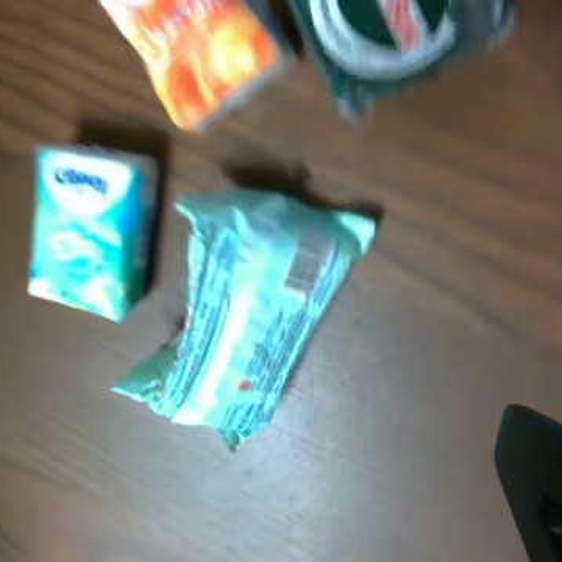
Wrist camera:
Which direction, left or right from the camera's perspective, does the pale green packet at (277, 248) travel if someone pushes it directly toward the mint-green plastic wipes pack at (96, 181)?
left
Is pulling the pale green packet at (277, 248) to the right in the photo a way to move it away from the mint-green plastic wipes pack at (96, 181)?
yes
